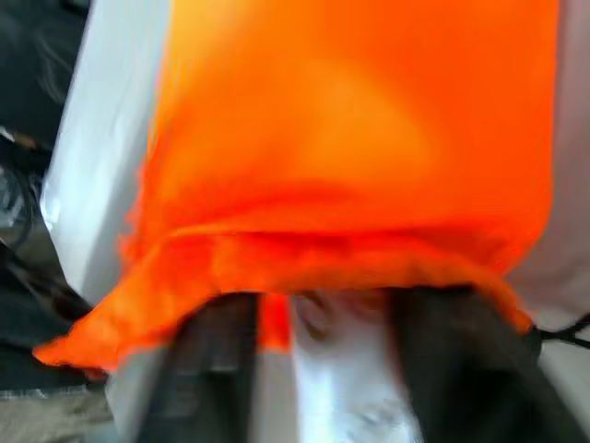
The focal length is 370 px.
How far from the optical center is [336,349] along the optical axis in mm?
74

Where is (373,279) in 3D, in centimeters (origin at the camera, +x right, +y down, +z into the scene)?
(1.7, 1.1, 7.2)

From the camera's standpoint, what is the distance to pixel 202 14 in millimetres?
127

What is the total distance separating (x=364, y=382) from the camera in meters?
0.07

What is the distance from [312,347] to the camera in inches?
2.96

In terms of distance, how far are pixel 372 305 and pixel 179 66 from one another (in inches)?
4.10

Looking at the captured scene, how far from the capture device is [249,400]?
0.07 m

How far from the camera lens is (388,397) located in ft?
0.23

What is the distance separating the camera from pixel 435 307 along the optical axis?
6.4 centimetres

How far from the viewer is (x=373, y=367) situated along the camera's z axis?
7.1 centimetres

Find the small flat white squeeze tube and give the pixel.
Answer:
(336, 370)

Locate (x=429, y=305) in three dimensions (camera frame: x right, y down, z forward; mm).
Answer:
(25, 15, 64)

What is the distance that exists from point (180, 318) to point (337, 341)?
0.03 m
